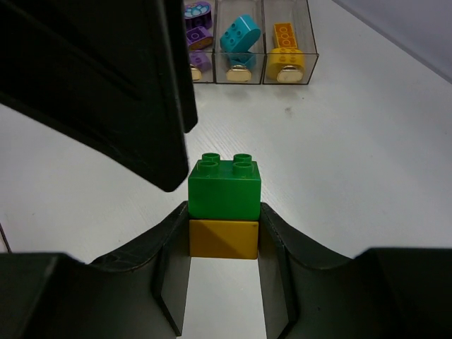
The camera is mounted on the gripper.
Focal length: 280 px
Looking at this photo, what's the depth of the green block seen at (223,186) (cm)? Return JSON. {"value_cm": 12.0}
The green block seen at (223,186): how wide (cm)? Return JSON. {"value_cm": 3.1}
